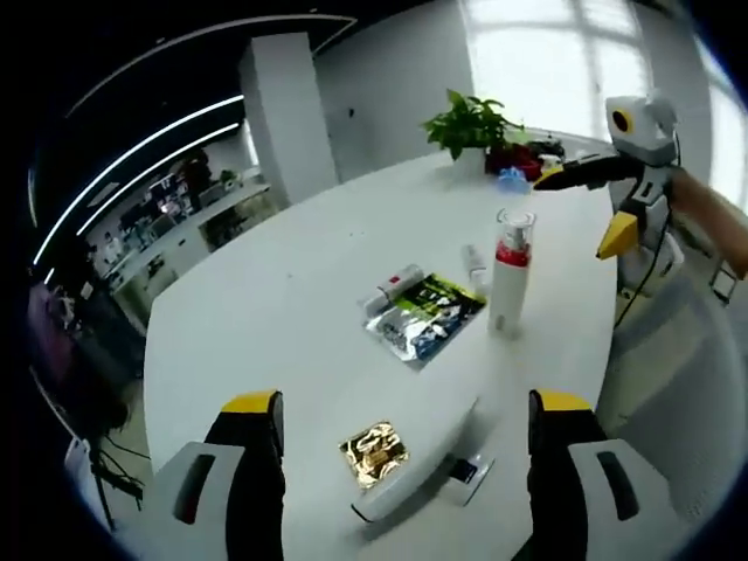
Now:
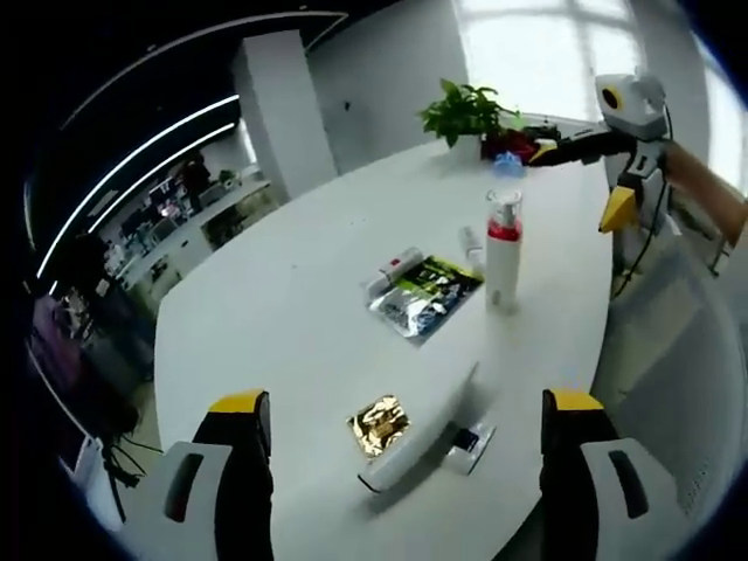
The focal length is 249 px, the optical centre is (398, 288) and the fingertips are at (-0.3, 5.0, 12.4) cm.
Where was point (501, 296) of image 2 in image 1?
[505, 321]
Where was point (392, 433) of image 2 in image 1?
[387, 461]
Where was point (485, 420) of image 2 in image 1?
[484, 450]
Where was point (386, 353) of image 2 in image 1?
[382, 377]
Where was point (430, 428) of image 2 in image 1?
[428, 460]
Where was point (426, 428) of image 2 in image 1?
[424, 460]
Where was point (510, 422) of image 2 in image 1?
[508, 450]
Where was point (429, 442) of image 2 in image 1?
[427, 473]
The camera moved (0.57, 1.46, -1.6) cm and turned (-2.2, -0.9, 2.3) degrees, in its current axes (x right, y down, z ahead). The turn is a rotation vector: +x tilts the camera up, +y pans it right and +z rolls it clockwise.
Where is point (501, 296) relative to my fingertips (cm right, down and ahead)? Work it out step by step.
Match in image 1: (505, 321)
Lens distortion: too large to triangulate
Depth ≈ 30.2 cm
Right of the camera ≈ 13.4 cm
Down from the camera ≈ 1.1 cm
From the fingertips = (right, down, depth) - fingertips = (13.4, 1.1, 30.2) - (-0.3, 5.0, 12.4) = (13.7, -3.9, 17.8) cm
Between the fingers? no
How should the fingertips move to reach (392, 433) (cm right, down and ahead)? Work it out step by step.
Match in image 1: (387, 461)
Lens distortion: too large to triangulate
Depth ≈ 23.4 cm
Right of the camera ≈ -0.7 cm
Down from the camera ≈ 15.5 cm
From the fingertips = (right, down, depth) - fingertips = (-0.7, 15.5, 23.4) - (-0.3, 5.0, 12.4) = (-0.4, 10.5, 11.0) cm
Between the fingers? no
